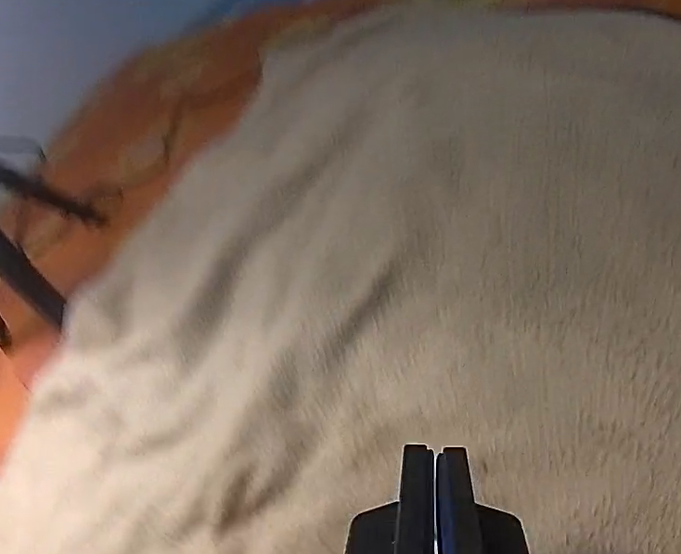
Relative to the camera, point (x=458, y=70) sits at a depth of twenty-eight centimetres.
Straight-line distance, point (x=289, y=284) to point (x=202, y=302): five centimetres.
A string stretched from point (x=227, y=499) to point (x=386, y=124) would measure nineteen centimetres.
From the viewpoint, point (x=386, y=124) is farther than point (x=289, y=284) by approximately four centimetres.
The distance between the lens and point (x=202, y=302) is twenty-six centimetres.
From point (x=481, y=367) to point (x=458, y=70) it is seventeen centimetres.
